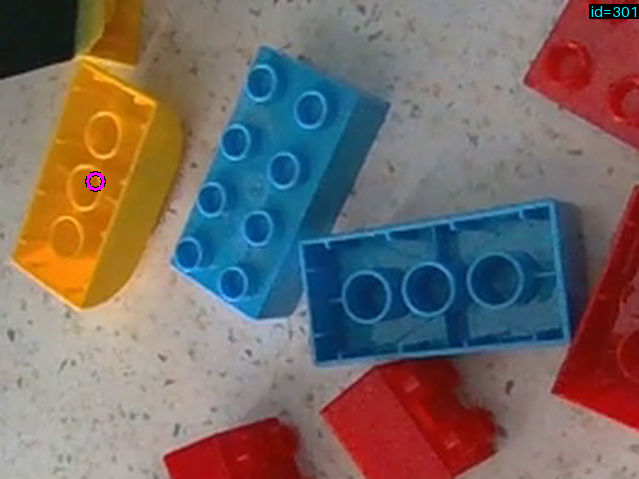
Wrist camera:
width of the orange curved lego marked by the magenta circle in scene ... 1.4 inches
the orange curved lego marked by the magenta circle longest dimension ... 2.5 inches
